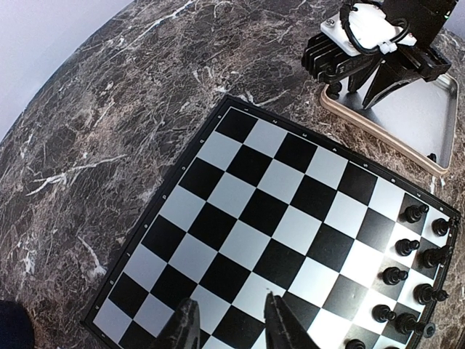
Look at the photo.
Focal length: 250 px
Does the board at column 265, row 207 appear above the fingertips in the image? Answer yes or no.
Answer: yes
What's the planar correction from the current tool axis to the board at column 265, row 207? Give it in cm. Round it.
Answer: right by 3 centimetres / down by 2 centimetres
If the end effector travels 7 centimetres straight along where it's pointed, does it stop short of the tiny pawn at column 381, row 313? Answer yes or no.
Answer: no
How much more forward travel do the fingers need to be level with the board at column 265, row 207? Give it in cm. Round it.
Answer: 11 centimetres
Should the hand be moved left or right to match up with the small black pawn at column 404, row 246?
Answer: right
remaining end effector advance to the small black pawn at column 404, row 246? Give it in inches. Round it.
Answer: 3 inches
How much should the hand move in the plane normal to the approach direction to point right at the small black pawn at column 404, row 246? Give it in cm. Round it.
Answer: right by 15 centimetres / down by 4 centimetres
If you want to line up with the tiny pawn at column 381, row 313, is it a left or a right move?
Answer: right
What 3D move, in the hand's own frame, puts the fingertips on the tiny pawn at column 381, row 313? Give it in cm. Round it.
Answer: right by 12 centimetres / down by 8 centimetres / forward by 3 centimetres
